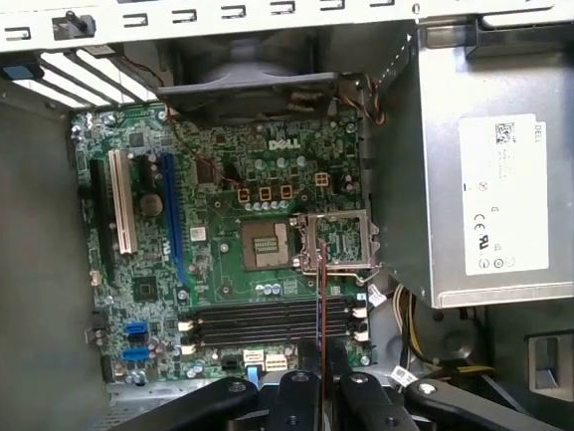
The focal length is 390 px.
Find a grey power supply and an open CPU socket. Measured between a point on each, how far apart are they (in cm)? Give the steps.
Grey power supply: pixel (491, 169), depth ≈ 19.5 cm
Open CPU socket: pixel (268, 244), depth ≈ 34.3 cm
Gap across the image ≈ 12.7 cm
Depth gap = 34.3 - 19.5 = 14.8 cm
Total distance = √(gap across the image² + depth gap²) = √(12.7² + 14.8²) = 19.5 cm
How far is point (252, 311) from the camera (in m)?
0.35
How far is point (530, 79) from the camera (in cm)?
19.0
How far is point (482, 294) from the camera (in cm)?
20.2
